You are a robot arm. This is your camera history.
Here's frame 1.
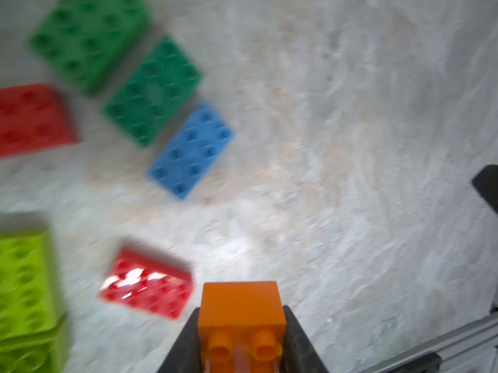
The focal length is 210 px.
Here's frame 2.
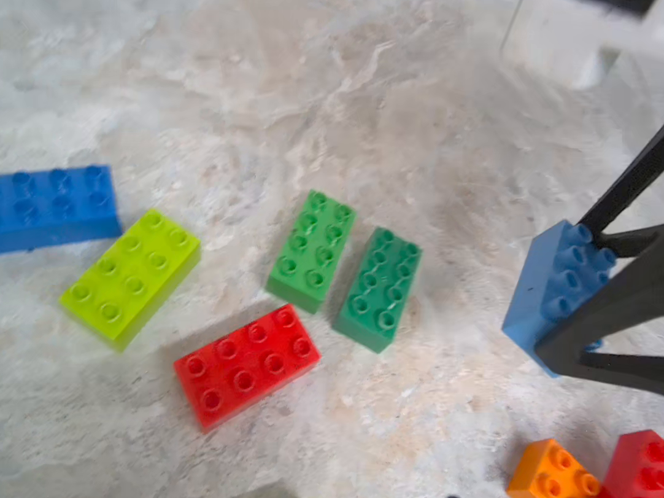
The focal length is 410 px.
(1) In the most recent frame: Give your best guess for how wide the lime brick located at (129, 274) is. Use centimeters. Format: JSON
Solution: {"estimate_cm": 3.4}
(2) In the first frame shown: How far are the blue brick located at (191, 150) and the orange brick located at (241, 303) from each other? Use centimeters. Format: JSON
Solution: {"estimate_cm": 10.4}
